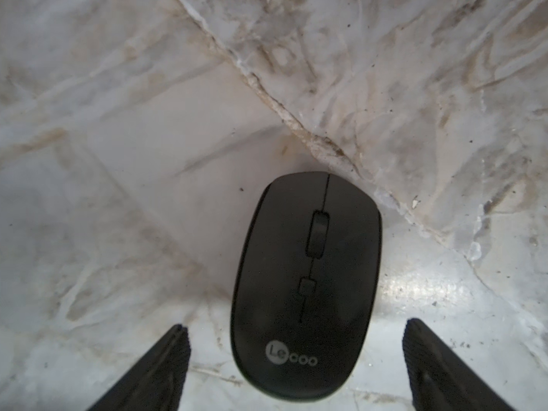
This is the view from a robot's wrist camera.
the black mouse forward distance from tips along the gripper's axis:
1.4cm.
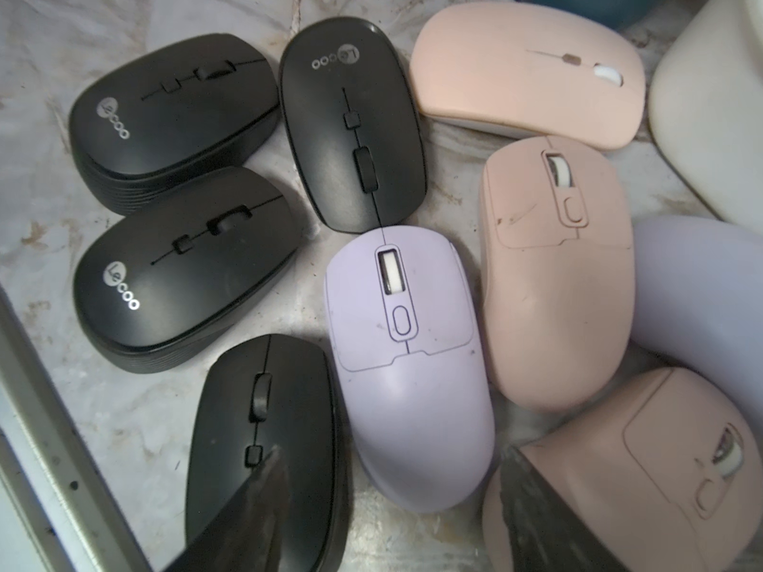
the white oblong plastic bin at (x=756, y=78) forward distance from tips along the gripper's axis:
6.9cm.
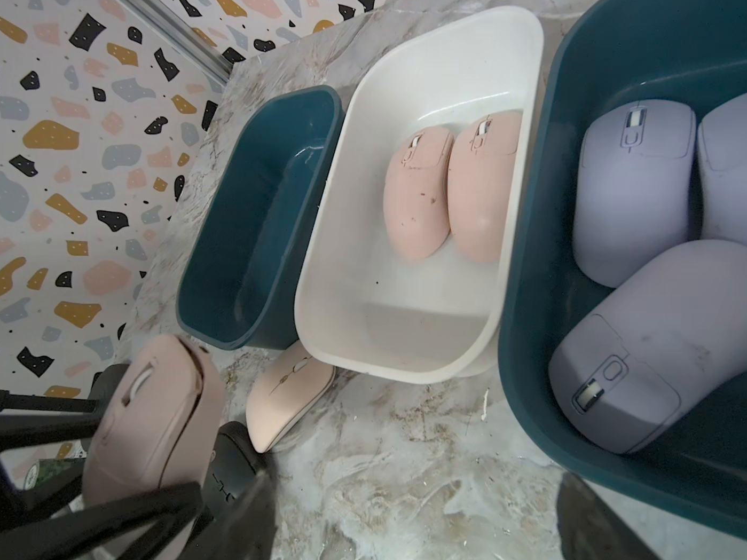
the pink mice at (x=483, y=155) forward distance from tips along the gripper's axis:
19.9cm.
